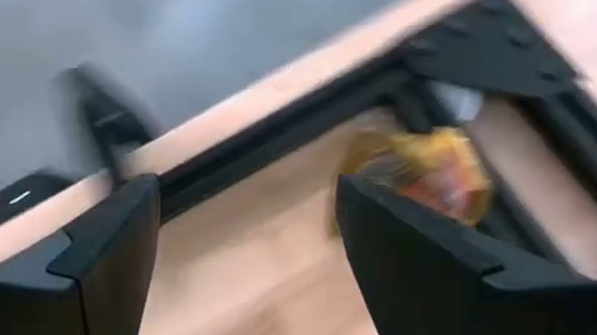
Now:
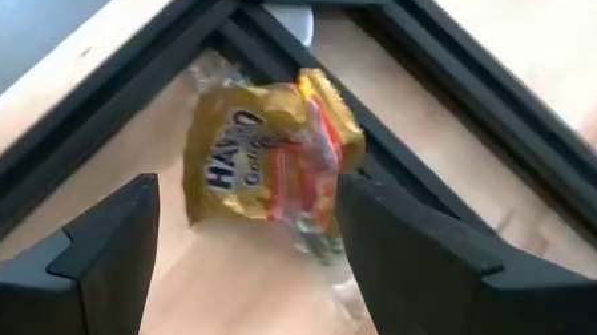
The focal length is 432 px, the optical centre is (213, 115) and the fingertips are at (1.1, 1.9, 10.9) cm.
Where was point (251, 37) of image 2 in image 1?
[417, 104]
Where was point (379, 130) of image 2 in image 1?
[513, 202]
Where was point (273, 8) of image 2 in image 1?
[443, 86]
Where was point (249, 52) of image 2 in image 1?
[411, 115]
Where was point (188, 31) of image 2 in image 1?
[365, 90]
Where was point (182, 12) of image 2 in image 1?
[366, 75]
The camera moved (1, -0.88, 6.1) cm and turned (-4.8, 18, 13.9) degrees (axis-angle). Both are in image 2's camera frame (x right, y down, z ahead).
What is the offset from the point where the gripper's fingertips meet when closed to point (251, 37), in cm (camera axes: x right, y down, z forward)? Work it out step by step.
In image 1: (417, 104)
Lens distortion: small
Without the rotation = (417, 104) rotated by (4.8, -18, -13.9) degrees = (258, 41)
Shift in x = 258 − 251 = 7 px, too small to triangulate
Depth by eye ≈ 18.0 cm
Right of the camera = (x − centre x) × depth ÷ focal length = (251 − 213) × 18.0 ÷ 432 = 1.6 cm
Down from the camera = (y − centre y) × depth ÷ focal length = (37 − 115) × 18.0 ÷ 432 = -3.2 cm
From the fingertips = (right, down, depth) − fingertips = (1.6, -3.2, 18.0) − (1.1, 1.9, 10.9) = (0.5, -5.1, 7.1) cm
Between the fingers? no
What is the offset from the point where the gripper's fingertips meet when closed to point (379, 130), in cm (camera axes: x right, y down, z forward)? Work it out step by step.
In image 1: (513, 202)
Lens distortion: small, but there's too little parallax to triangulate reliably
Depth by eye ≈ 17.6 cm
Right of the camera = (x − centre x) × depth ÷ focal length = (379 − 213) × 17.6 ÷ 432 = 6.8 cm
Down from the camera = (y − centre y) × depth ÷ focal length = (130 − 115) × 17.6 ÷ 432 = 0.6 cm
From the fingertips = (right, down, depth) − fingertips = (6.8, 0.6, 17.6) − (1.1, 1.9, 10.9) = (5.7, -1.3, 6.7) cm
Between the fingers? no
